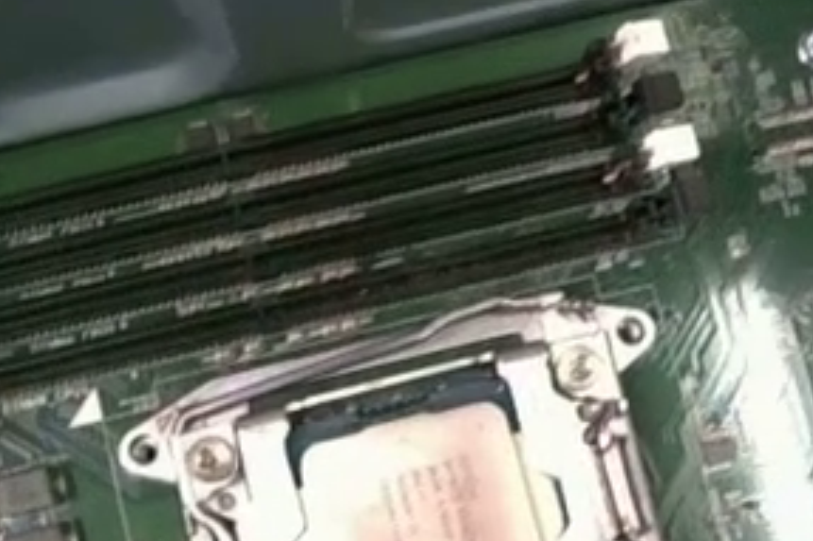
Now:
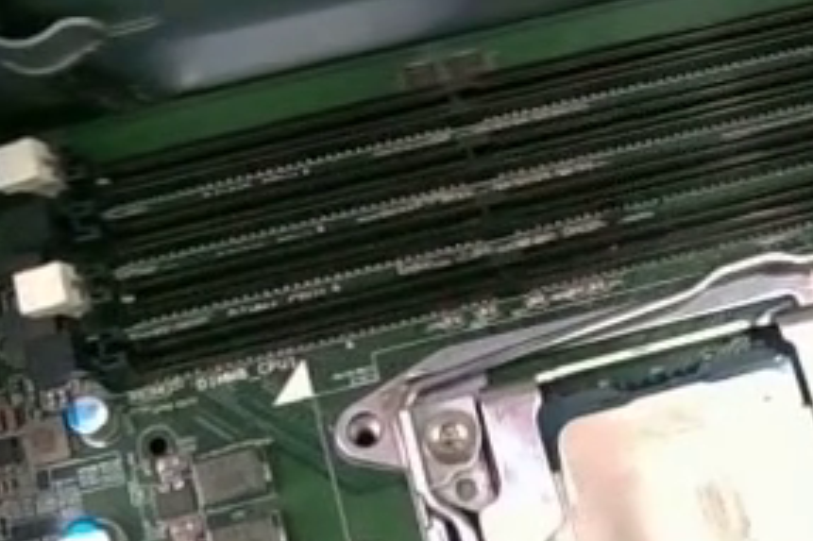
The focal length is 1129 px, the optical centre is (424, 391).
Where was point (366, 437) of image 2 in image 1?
[147, 455]
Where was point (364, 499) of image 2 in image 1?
[142, 509]
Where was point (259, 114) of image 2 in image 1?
[59, 170]
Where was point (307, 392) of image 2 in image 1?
[98, 416]
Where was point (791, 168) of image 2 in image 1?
[525, 219]
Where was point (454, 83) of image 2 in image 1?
[226, 145]
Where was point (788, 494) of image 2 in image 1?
[497, 508]
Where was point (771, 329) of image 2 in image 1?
[492, 365]
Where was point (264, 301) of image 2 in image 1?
[62, 337]
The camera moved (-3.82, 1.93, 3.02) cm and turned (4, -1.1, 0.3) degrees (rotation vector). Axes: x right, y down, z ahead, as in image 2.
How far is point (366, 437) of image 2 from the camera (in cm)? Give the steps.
In image 1: (147, 455)
Lens distortion: small
Without the rotation = (147, 455) rotated by (-4, 1.1, -0.3) degrees = (169, 535)
Disparity in x = 169 − 366 = -197 px
Pixels from centre = 169 − 424 = -255 px
Depth = (focal length × move right − pixels from centre × move ahead) / disparity = (1129 × (-3.82) − (-255) × 3.02) / (-197) = (-4312.78 − (-770.1)) / (-197) = -3542.68 / (-197) = 18.0 cm
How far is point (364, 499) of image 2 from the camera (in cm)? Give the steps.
In image 1: (142, 509)
Lens distortion: small
Without the rotation = (142, 509) rotated by (-4, 1.1, -0.3) degrees = (163, 590)
Disparity in x = 163 − 364 = -201 px
Pixels from centre = 163 − 424 = -261 px
Depth = (focal length × move right − pixels from centre × move ahead) / disparity = (1129 × (-3.82) − (-261) × 3.02) / (-201) = (-4312.78 − (-788.22)) / (-201) = -3524.56 / (-201) = 17.5 cm
